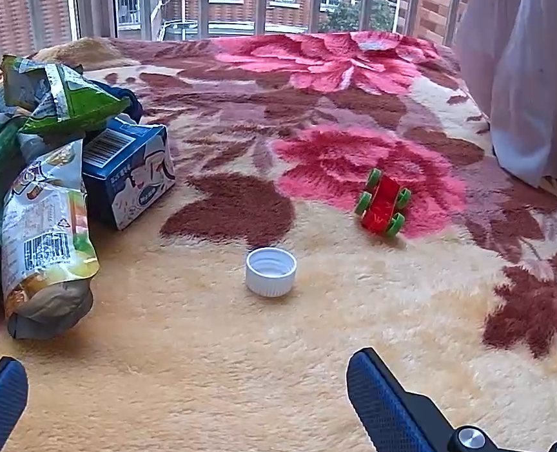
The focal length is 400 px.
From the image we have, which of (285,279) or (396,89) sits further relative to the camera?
(396,89)

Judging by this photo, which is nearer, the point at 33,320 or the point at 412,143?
the point at 33,320

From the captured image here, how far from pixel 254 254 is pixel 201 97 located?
0.28 meters

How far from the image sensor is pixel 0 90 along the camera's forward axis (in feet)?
0.97

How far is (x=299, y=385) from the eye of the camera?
7.22 inches

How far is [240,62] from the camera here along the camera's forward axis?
55.4 cm

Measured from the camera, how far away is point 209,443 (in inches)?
5.80

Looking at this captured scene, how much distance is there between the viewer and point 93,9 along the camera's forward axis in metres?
0.52

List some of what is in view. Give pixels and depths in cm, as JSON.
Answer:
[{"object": "blue-white box", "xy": [129, 174], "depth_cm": 26.1}, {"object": "yellow pouch", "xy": [48, 245], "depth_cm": 17.6}, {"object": "white bottle cap", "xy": [271, 272], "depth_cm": 24.3}, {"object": "green snack bag", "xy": [61, 94], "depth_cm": 24.2}]

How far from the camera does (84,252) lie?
0.600ft

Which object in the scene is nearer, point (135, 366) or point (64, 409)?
point (64, 409)

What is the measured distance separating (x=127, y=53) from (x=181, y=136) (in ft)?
0.91

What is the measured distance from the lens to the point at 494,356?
0.21m

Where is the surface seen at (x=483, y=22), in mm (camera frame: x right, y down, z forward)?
(297, -275, 441)

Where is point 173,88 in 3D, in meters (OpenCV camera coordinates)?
(-0.127, -0.177, 0.471)

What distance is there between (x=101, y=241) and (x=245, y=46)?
46.5cm

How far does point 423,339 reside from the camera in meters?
0.22

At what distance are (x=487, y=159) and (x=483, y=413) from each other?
0.37m
